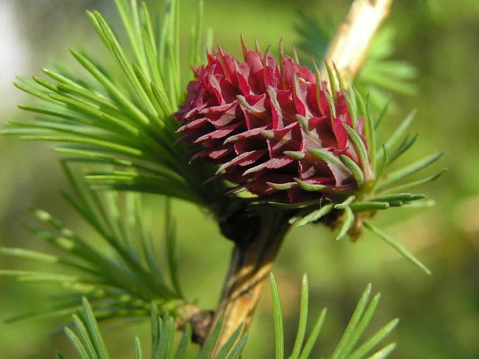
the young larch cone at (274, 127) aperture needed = 0.5 inches
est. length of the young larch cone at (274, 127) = 0.7 inches
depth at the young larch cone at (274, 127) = 2.1 inches
